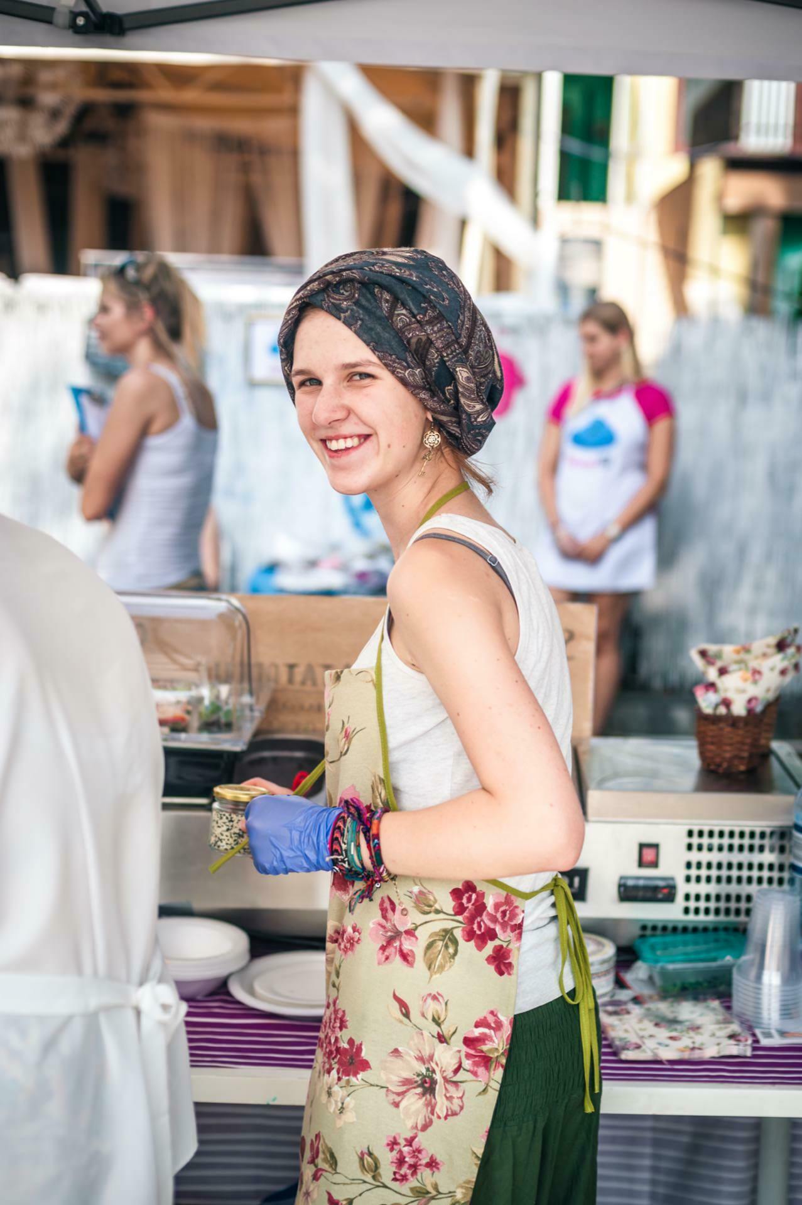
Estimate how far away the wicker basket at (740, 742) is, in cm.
214.5
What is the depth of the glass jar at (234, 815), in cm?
154.2
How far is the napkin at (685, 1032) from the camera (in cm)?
185.5
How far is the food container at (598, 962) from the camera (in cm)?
194.2
